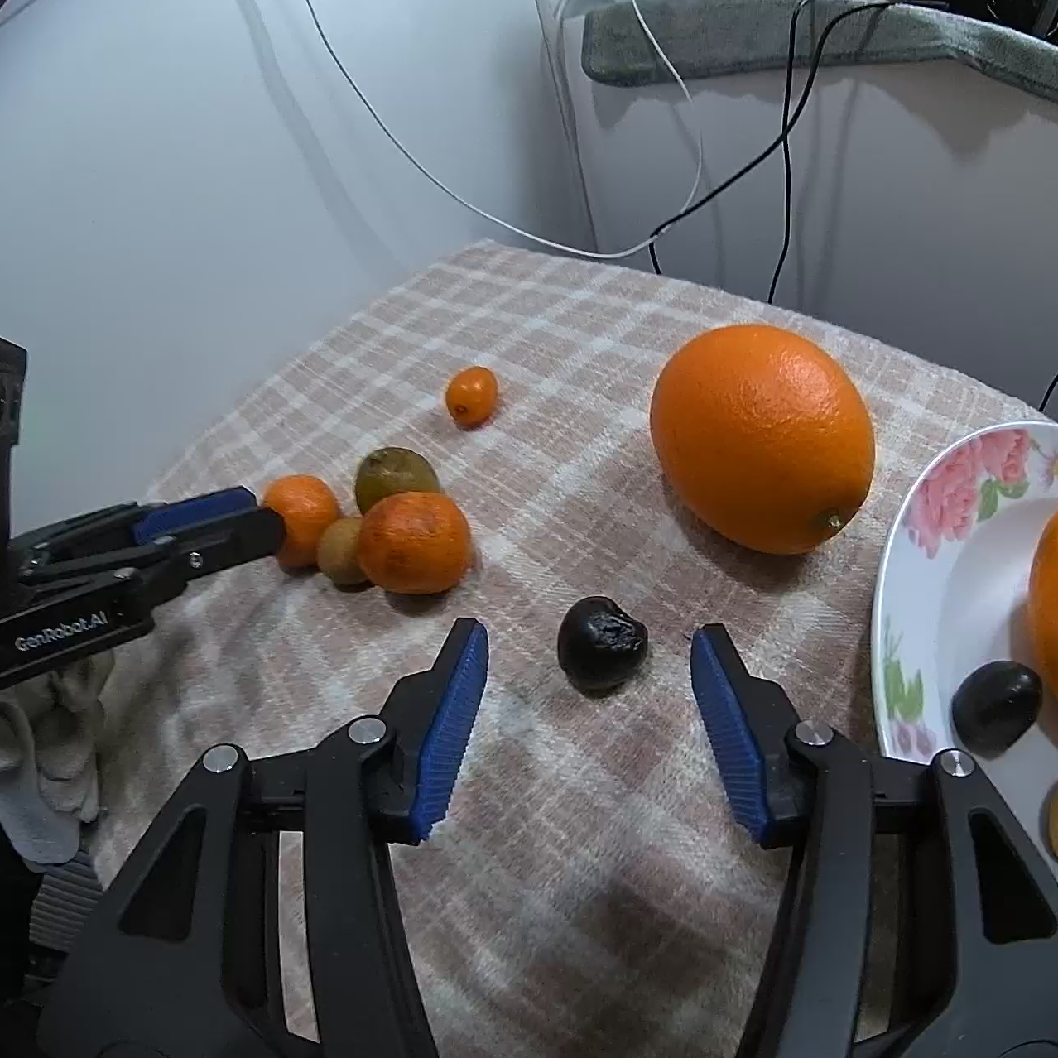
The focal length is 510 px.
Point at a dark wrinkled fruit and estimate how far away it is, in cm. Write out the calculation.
Position in the image: (601, 645)
Opposite edges: (563, 618), (633, 674)
Size in pixels = √((633 − 563)² + (674 − 618)²) = 90 px
True size ≈ 2.4 cm
Depth = focal length × true size / size in pixels = 510 × 2.4 / 90 = 13.6 cm
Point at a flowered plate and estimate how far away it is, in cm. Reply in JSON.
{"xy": [950, 593], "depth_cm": 11.8}
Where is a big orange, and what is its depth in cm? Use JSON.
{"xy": [762, 431], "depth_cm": 12.4}
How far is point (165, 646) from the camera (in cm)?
16.7
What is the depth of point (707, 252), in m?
0.427
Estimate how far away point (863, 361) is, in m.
0.212
